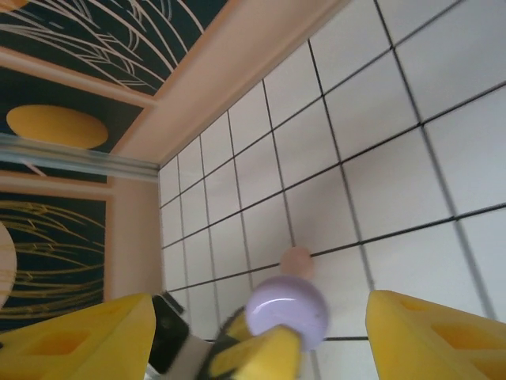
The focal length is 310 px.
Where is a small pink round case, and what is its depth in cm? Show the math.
Position in the image: (298, 260)
Endpoints: (282, 257), (313, 265)
Size in pixels = √((313 − 282)² + (265 − 257)²) = 32 px
Physical size ≈ 4.3 cm
Distance from the camera = focal length × physical size ÷ size in pixels = 310 × 4.3 ÷ 32 = 41.7 cm
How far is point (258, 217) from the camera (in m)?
0.492
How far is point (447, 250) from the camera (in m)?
0.287
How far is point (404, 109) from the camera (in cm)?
33.2
